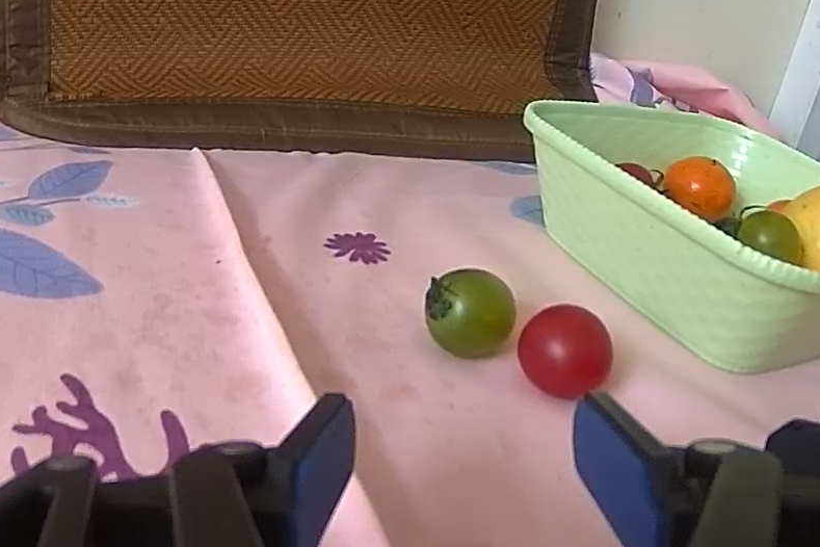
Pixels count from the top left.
(1) How wide should I open the fingers to get around the green tomato at x=470, y=306 in centimetres?
Solution: I'd estimate 2.9cm.
